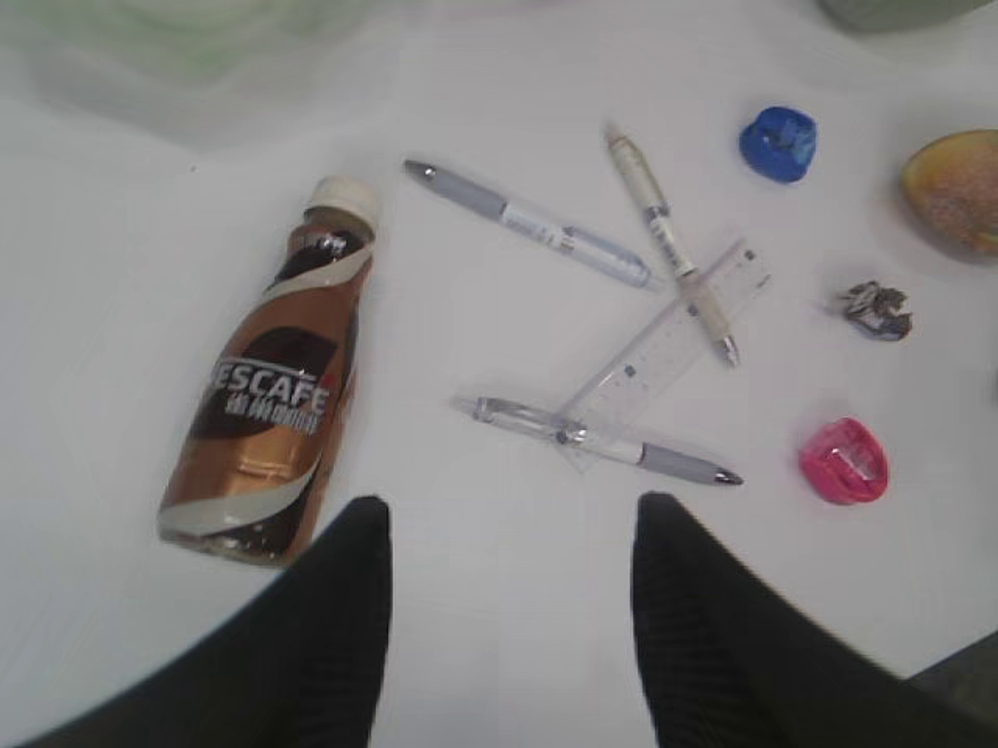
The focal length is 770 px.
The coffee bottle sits 29.1 cm from the camera.
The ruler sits 39.0 cm from the camera.
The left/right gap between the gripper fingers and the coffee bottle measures 8.9 cm to the left.
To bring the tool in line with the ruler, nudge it right.
